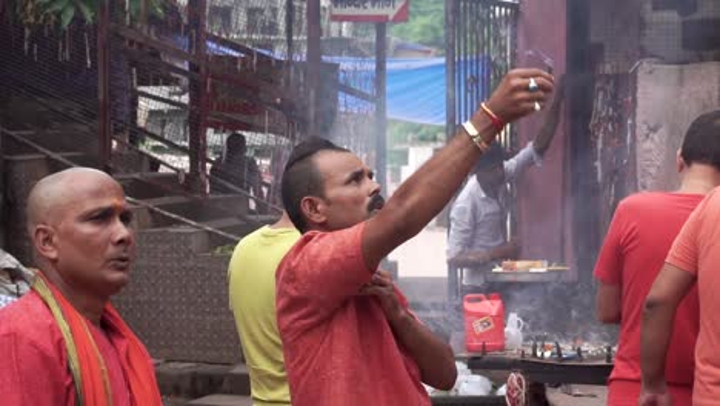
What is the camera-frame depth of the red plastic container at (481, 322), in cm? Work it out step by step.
Opposite edges: (483, 293), (483, 352)
Physical span across the line of sight ≈ 30.6 cm
Span in the image = 352 - 293 = 59 px
Focal length ≈ 1270 px
Depth = focal length * physical span / span in the image = 1270 * 30.6 / 59 = 658.7 cm
